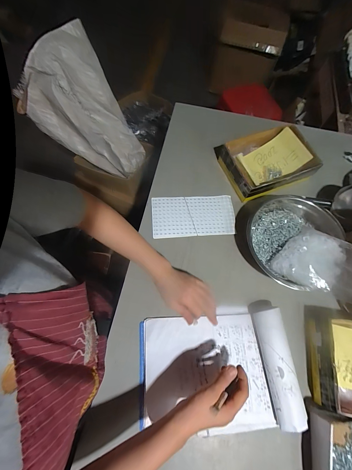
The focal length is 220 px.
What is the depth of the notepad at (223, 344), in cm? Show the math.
Endpoints: (140, 368), (295, 368)
True size: about 32.9 cm
Size in the image = 295 - 140 = 155 px
Depth = focal length * true size / size in the image = 220 * 32.9 / 155 = 46.7 cm
